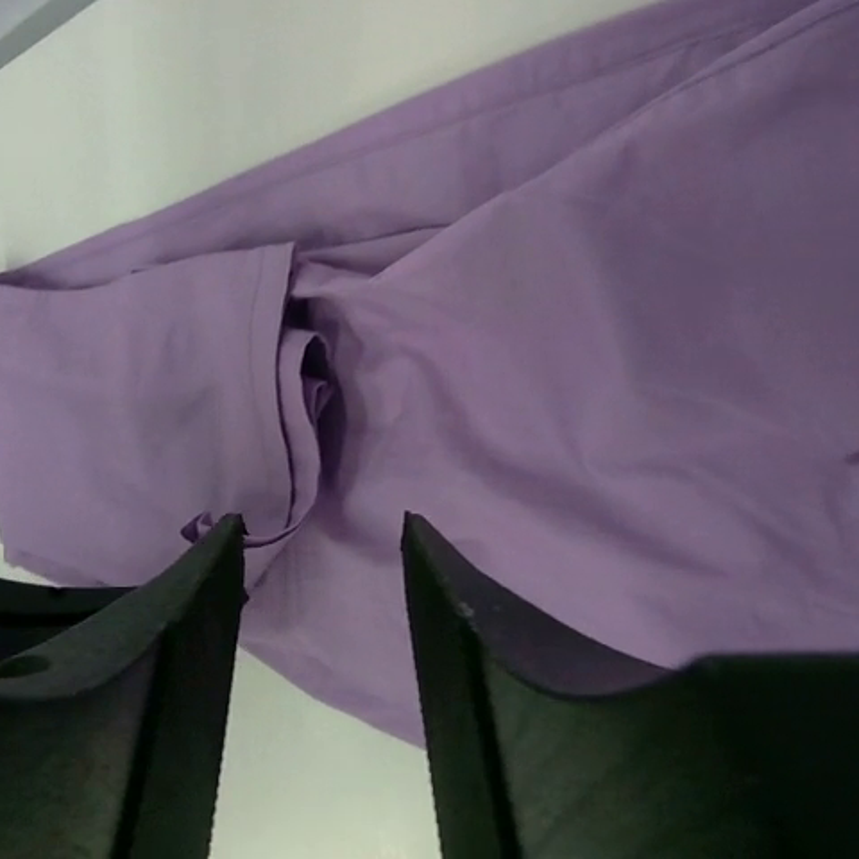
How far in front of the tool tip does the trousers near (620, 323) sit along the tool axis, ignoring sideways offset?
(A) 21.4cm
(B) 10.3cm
B
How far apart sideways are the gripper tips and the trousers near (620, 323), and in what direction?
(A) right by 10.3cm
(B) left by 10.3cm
A
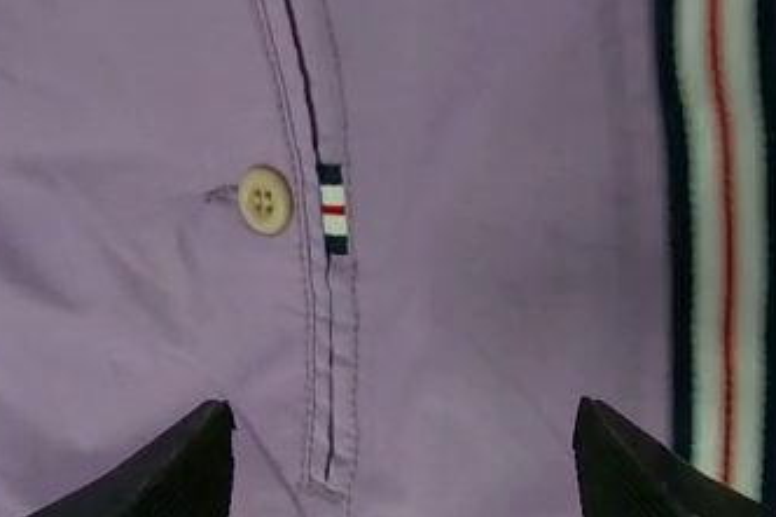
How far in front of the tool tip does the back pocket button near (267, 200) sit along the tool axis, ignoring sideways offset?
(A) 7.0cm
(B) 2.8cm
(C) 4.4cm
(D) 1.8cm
A
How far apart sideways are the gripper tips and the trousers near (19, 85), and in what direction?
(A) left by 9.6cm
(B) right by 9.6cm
A
